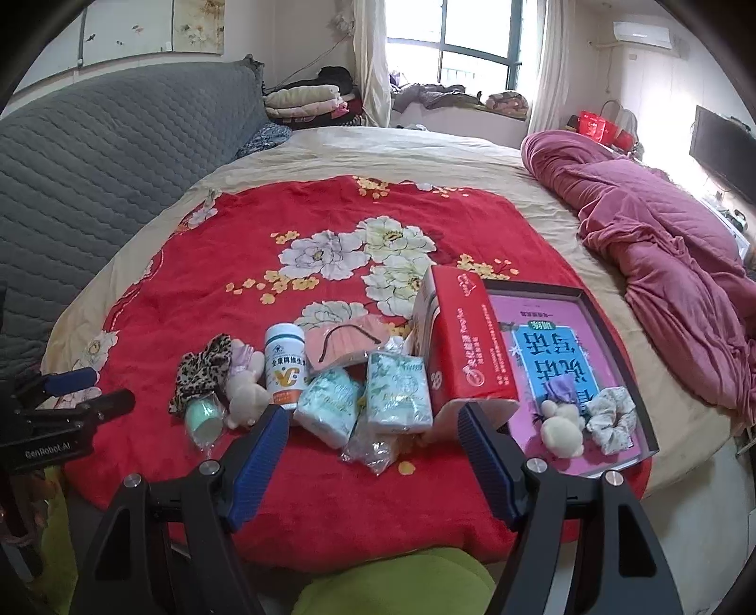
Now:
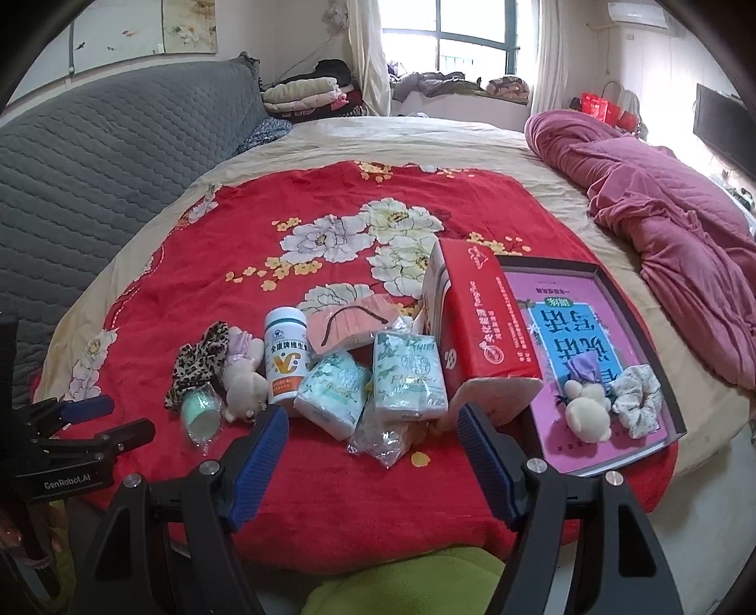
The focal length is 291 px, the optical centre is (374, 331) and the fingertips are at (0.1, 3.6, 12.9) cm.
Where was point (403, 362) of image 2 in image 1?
[393, 381]
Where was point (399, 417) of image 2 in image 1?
[389, 431]
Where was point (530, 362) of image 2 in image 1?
[508, 385]
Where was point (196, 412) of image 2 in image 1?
[201, 419]
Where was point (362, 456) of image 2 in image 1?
[354, 464]
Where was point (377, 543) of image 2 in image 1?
[367, 543]
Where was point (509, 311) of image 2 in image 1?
[492, 337]
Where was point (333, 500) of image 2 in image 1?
[327, 503]
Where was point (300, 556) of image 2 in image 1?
[296, 555]
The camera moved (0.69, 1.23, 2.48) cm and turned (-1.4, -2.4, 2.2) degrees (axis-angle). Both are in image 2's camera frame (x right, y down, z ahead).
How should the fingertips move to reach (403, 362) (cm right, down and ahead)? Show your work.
Match in image 1: (393, 381)
Lens distortion: small
Corrected for the turn = (393, 381) rotated by (1.4, 2.4, -2.2) degrees = (407, 373)
Shift in y = 373 − 362 = 11 px
Pixels from centre = 373 − 331 = 42 px
Depth = (focal length × move down − pixels from centre × move ahead) / shift = (291 × 1.23 − 42 × 2.48) / 11 = (357.93 − 104.16) / 11 = 253.77 / 11 = 23.1 cm
Right of the camera = (x − centre x) × depth / focal length = (403 − 374) × 23.1 / 291 = 2.3 cm
Down from the camera = (y − centre y) × depth / focal length = (362 − 331) × 23.1 / 291 = 2.5 cm
From the fingertips = (right, down, depth) − fingertips = (2.3, 2.5, 23.1) − (0.1, 3.6, 12.9) = (2.2, -1.1, 10.2) cm
Would the fingertips close on that exact spot? no
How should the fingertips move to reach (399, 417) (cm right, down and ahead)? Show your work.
Match in image 1: (389, 431)
Lens distortion: small
Corrected for the turn = (389, 431) rotated by (1.4, 2.4, -2.2) degrees = (405, 423)
Shift in x = 405 − 399 = 6 px, too small to triangulate
Depth ≈ 20.8 cm
Right of the camera ≈ 1.9 cm
Down from the camera ≈ 6.4 cm
From the fingertips = (right, down, depth) − fingertips = (1.9, 6.4, 20.8) − (0.1, 3.6, 12.9) = (1.8, 2.8, 7.9) cm
Would the fingertips close on that exact spot? no
